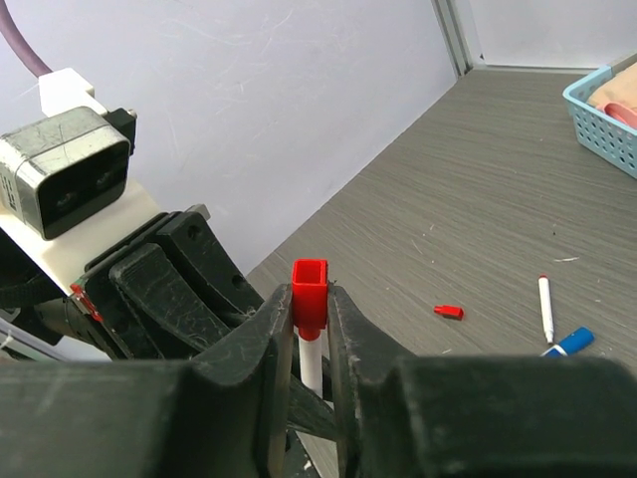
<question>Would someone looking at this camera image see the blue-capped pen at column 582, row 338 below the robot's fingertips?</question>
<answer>yes</answer>
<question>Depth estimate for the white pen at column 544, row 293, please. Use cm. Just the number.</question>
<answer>42.8</answer>
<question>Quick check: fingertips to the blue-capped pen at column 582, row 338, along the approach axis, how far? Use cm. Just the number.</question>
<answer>8.9</answer>
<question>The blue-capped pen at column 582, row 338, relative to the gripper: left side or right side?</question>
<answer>right</answer>
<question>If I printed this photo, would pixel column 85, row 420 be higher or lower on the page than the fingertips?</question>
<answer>lower</answer>
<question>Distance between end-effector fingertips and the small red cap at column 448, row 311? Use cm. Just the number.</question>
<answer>36.7</answer>
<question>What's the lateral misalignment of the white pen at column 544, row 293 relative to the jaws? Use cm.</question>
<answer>25.8 to the right</answer>
